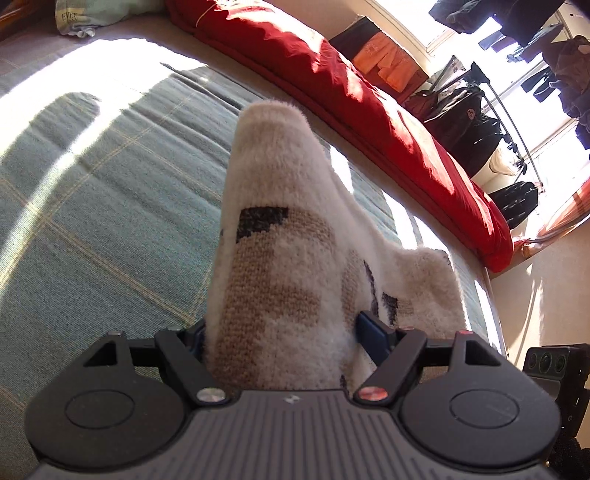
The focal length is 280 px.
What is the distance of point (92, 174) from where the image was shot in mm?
219

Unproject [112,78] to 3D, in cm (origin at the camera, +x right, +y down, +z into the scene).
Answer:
(-27.9, -26.6, 29.7)

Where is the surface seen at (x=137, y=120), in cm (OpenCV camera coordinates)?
(-20.3, -17.1, 29.3)

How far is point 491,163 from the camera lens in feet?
7.05

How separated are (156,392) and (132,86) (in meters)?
0.44

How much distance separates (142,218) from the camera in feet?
0.78

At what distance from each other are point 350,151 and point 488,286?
3.108ft

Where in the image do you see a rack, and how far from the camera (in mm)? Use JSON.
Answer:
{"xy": [498, 99], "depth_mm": 1409}

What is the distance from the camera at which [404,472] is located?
0.04 metres

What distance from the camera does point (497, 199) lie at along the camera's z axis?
2.02 meters

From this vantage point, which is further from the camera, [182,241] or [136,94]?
[136,94]

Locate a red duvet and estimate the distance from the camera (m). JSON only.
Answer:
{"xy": [332, 81], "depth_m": 0.628}

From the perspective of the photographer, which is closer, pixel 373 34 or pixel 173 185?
pixel 173 185

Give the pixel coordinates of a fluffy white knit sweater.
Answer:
(280,229)

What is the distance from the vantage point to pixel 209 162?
13.30 inches

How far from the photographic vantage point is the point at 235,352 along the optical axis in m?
0.09

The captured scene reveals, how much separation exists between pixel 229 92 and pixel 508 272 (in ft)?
7.98

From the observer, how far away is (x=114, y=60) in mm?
317

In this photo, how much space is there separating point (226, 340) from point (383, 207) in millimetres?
602

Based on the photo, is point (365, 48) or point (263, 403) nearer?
point (263, 403)

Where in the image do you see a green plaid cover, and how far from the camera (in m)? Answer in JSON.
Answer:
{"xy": [92, 207], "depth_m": 0.206}
